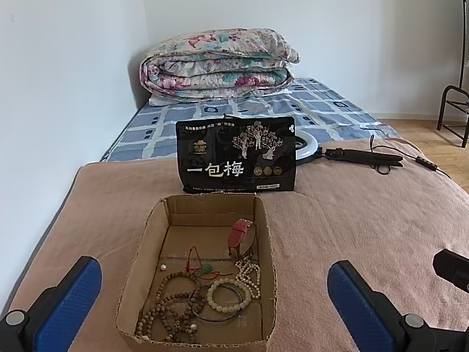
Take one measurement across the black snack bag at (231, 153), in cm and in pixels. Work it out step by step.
Actual size ≈ 23.4 cm
Opposite edges: (177, 154), (294, 153)
Size in pixels = √((294 − 177)² + (154 − 153)²) = 117 px
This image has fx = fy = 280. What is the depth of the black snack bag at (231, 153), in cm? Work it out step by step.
Depth = focal length × actual size / size in pixels = 280 × 23.4 / 117 = 56.0 cm
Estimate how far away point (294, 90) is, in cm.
136.5
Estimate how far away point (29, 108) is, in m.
0.466
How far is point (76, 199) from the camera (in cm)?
58.7
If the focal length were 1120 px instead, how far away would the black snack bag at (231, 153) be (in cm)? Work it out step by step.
Depth = focal length × actual size / size in pixels = 1120 × 23.4 / 117 = 224.0 cm
